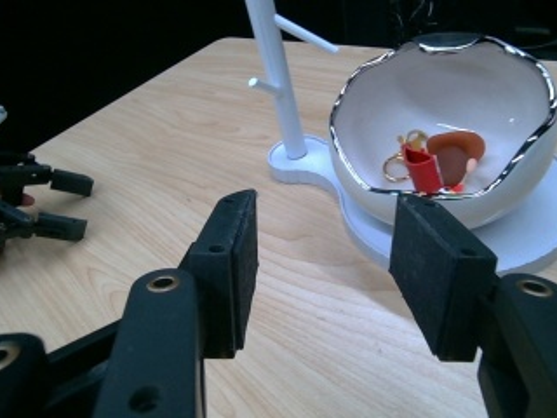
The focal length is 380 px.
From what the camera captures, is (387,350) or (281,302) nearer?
(387,350)

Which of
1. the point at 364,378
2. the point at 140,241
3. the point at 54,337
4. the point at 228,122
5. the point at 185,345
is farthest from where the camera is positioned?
the point at 228,122

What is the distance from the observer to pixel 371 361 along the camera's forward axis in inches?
8.58

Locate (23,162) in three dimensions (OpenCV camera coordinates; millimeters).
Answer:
(-263, -48, 401)

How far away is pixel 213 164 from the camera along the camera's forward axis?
1.356 feet

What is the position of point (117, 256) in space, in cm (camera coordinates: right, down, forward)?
(-14.3, 4.3, 34.4)

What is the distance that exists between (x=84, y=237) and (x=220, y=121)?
0.210 meters

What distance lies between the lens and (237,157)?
1.347 feet

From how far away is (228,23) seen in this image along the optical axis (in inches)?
42.99

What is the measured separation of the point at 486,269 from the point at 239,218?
5.4 cm

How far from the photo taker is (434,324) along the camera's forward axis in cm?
8.0

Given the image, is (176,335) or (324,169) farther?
(324,169)

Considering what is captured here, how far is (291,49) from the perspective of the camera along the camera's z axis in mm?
600

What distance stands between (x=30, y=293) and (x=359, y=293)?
285 mm

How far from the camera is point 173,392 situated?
48mm

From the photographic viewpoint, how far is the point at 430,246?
81mm

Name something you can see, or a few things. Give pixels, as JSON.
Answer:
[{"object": "white bowl", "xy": [486, 185]}]

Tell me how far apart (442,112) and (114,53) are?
33.18 inches
